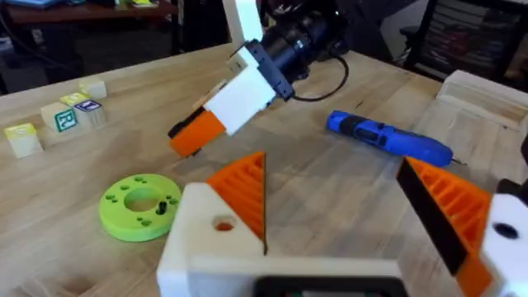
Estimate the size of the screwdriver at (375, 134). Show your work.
Actual span ≈ 25.1 cm
Endpoints: (327, 120), (460, 160)
Span in the image = √((460 - 327)² + (160 - 120)²) = 139 px
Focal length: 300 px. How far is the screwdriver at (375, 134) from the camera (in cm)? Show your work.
Depth = focal length × actual span / span in the image = 300 × 25.1 / 139 = 54.2 cm
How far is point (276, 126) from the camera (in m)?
0.548
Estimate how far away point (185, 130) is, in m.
0.298
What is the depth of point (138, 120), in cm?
50.6
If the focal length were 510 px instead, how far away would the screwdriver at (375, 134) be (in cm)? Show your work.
Depth = focal length × actual span / span in the image = 510 × 25.1 / 139 = 92.1 cm
